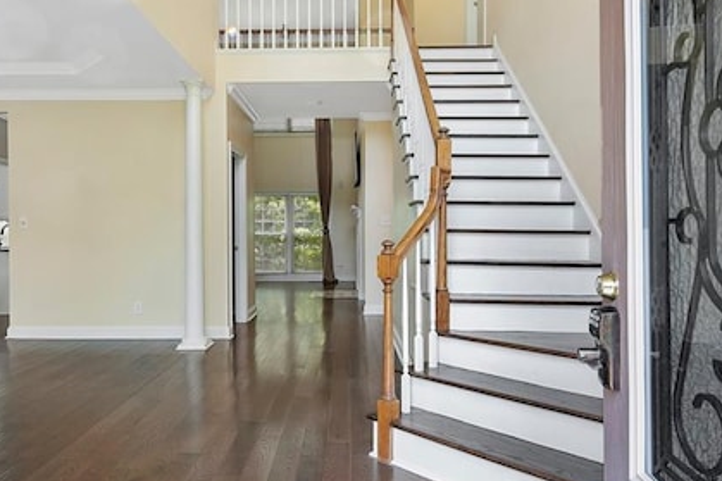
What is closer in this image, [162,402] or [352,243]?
[162,402]

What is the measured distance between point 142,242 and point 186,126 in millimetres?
1385

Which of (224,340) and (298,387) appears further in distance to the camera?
(224,340)

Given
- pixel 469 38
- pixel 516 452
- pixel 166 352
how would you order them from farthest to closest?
pixel 469 38 > pixel 166 352 > pixel 516 452

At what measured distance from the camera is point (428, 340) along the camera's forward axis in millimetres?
2977

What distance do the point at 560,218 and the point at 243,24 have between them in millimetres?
7992

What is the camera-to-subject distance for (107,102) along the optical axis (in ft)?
19.4

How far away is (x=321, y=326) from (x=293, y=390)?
290 centimetres

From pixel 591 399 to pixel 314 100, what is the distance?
17.1 feet

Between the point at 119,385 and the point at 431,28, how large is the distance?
586cm

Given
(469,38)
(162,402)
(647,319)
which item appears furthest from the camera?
(469,38)

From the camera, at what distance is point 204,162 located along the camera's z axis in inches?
230

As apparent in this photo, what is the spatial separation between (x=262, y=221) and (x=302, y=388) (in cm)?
1014

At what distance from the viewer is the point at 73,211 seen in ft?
19.4

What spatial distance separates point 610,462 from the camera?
1.01m

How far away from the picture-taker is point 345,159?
1264 cm

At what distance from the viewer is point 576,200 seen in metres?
3.84

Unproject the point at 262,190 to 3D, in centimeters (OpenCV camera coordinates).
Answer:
(-237, -119, 1335)

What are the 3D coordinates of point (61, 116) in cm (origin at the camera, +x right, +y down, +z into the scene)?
(-322, -133, 589)

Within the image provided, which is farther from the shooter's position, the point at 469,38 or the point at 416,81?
the point at 469,38

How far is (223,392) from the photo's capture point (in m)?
3.83

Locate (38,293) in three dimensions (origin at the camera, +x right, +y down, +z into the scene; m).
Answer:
(-3.49, 0.58, 5.89)

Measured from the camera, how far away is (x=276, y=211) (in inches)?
540
